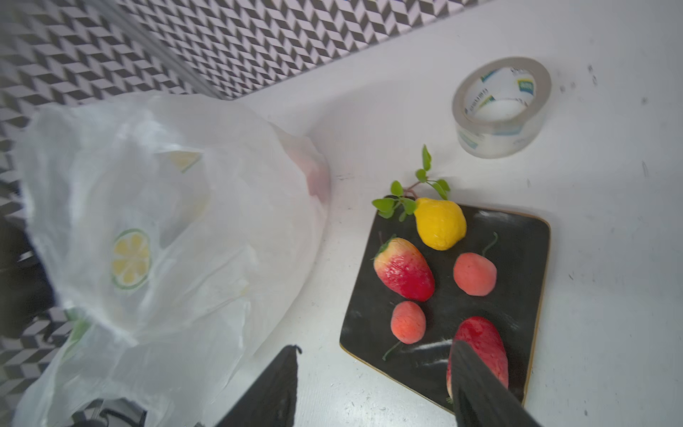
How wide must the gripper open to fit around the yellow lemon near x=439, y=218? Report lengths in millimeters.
51 mm.
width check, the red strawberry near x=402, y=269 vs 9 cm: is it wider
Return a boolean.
False
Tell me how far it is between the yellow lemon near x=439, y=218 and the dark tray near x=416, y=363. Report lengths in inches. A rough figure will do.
6 in.
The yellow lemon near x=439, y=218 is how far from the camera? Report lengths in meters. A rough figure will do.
0.25 m.
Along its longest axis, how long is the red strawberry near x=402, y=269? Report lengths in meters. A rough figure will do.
0.07 m.
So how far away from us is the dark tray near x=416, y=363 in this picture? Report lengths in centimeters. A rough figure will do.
26 cm.
